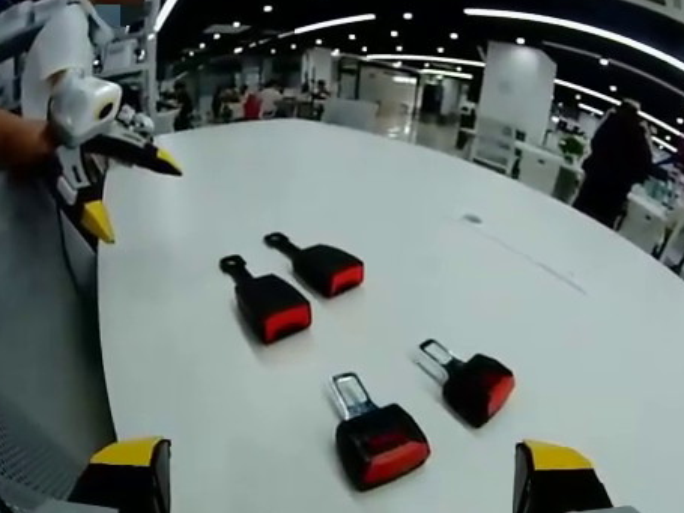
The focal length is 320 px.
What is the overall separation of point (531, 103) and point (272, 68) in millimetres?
4991

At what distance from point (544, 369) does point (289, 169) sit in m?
0.70

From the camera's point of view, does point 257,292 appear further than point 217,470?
Yes

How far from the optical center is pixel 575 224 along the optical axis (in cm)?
70.2

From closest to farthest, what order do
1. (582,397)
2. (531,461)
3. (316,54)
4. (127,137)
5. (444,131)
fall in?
(531,461) → (582,397) → (127,137) → (444,131) → (316,54)

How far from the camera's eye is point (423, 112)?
5.69 metres

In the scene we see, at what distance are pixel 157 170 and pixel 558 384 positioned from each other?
0.50 m

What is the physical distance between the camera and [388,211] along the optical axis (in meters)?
0.57

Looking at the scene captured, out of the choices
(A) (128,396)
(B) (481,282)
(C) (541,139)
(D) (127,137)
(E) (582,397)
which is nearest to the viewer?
(A) (128,396)

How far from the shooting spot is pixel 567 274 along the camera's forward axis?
0.45m

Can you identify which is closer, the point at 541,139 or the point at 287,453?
the point at 287,453

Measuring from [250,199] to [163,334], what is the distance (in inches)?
14.27

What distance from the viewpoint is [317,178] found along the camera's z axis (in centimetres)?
72.4

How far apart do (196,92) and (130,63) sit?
13.950 ft

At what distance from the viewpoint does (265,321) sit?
10.24 inches

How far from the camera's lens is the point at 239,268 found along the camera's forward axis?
1.180 ft

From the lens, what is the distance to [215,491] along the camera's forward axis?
0.15 meters

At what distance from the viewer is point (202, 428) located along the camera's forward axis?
18.9 centimetres

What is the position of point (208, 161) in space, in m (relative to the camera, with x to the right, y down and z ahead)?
(-0.384, -0.285, 0.846)

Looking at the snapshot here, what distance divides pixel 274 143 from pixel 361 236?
77.2cm

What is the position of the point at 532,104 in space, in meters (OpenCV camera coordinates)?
(3.097, -2.555, 4.101)

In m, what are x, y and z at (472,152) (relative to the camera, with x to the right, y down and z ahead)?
(1.467, -1.193, 3.259)

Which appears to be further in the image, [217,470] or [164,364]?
[164,364]
